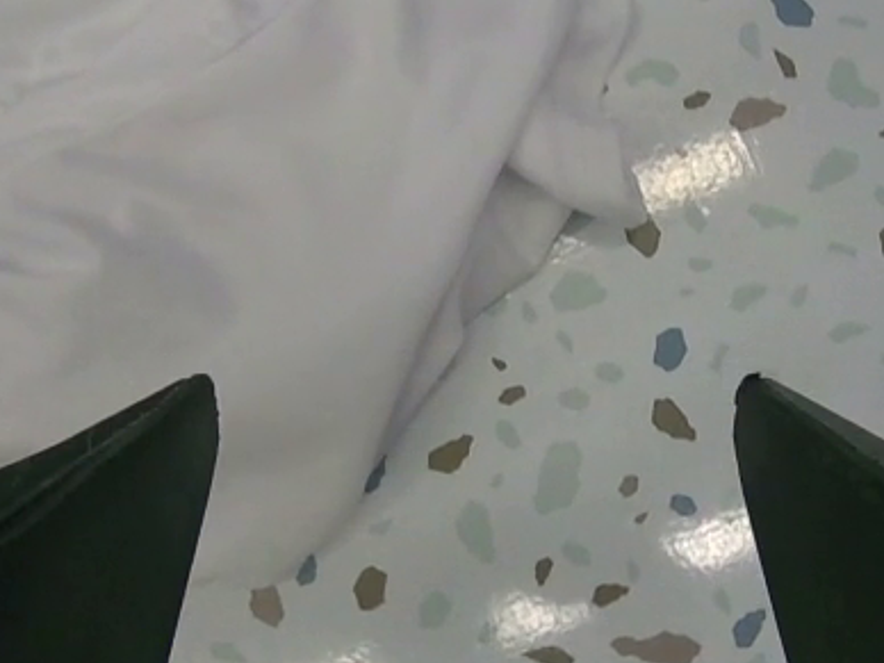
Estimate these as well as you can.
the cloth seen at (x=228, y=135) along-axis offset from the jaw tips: 164 millimeters.
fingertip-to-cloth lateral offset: 88 millimeters to the left.
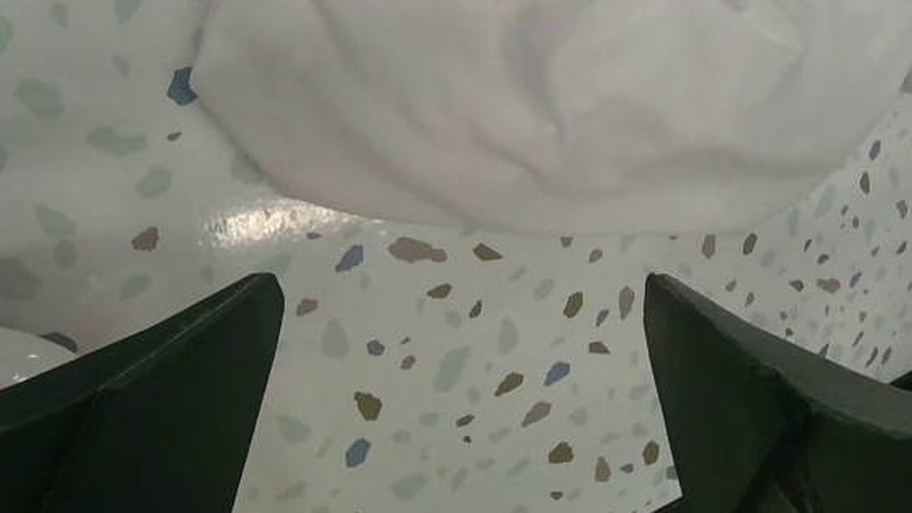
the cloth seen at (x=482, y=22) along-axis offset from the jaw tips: 170 millimeters.
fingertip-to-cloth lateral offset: 3 millimeters to the right.
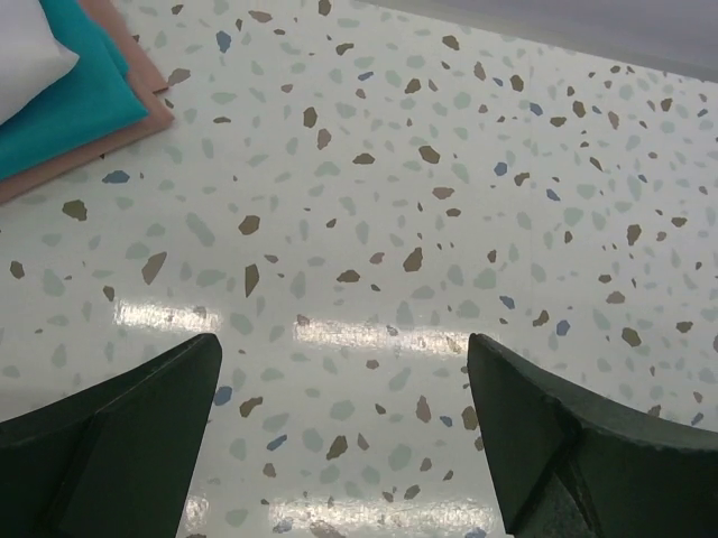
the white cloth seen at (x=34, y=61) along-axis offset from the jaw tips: 188 millimeters.
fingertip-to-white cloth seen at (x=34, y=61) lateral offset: 189 millimeters to the left.
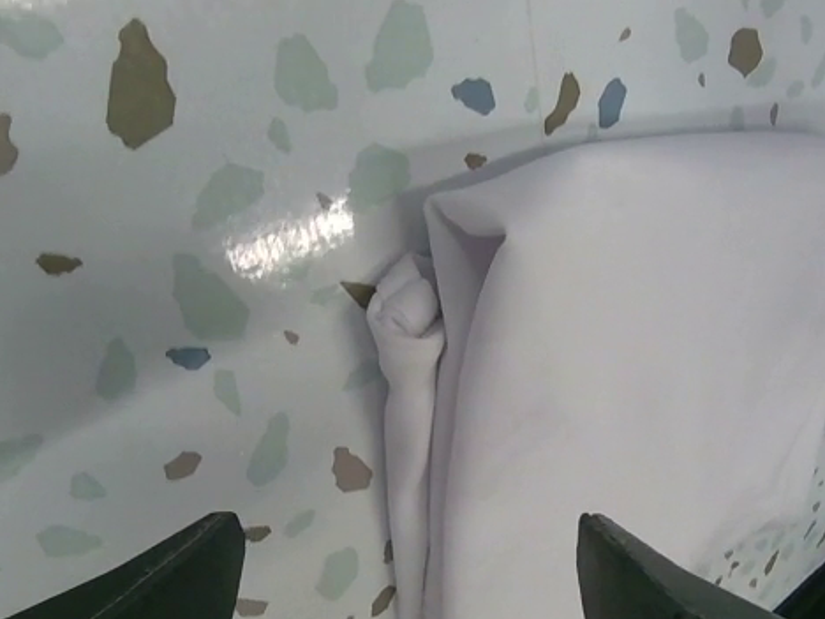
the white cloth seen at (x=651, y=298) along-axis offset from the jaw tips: 111 millimeters.
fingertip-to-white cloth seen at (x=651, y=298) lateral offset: 82 millimeters to the right.
